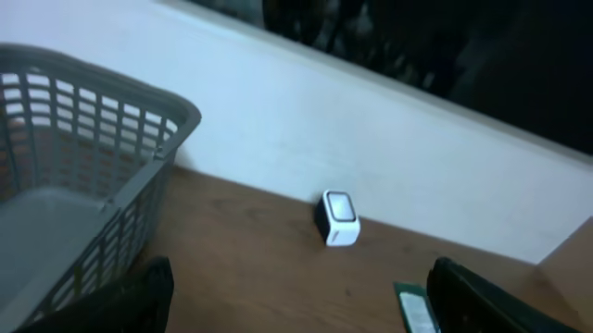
Relative to the surface at [42, 177], the surface at [382, 171] is further back by 28 cm.
The range from the camera to the surface at [473, 126] is 73 cm.
Out of the surface at [549, 163] and the surface at [195, 37], closest to the camera is the surface at [195, 37].
